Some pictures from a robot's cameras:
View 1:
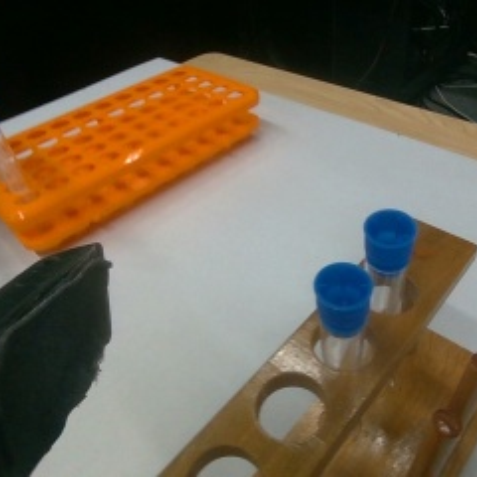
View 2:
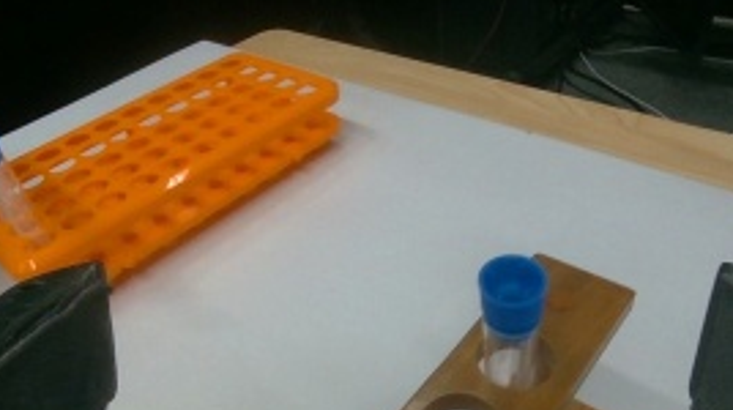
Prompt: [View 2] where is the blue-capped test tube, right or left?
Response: right

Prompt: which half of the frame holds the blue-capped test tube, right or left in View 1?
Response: right

